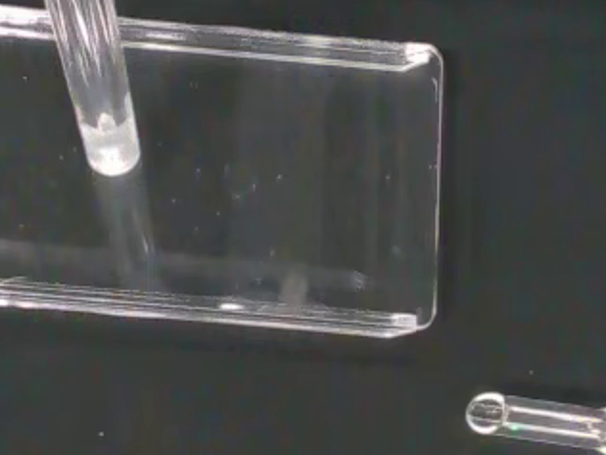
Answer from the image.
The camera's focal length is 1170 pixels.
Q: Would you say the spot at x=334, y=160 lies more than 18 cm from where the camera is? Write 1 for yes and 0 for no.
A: 1
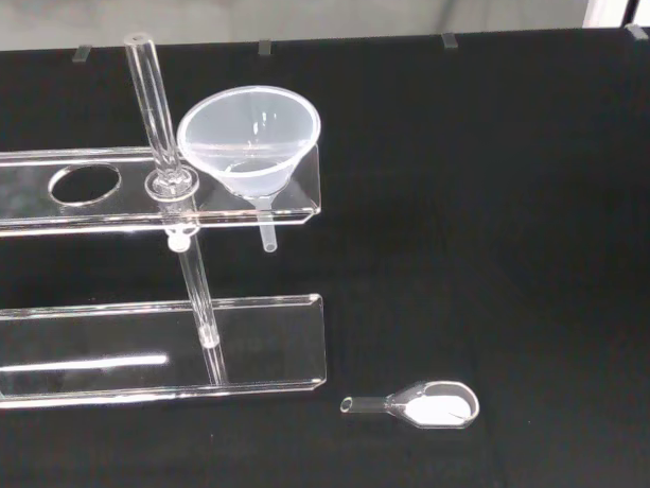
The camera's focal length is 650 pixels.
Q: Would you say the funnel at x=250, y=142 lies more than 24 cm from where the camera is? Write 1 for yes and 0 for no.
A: 1
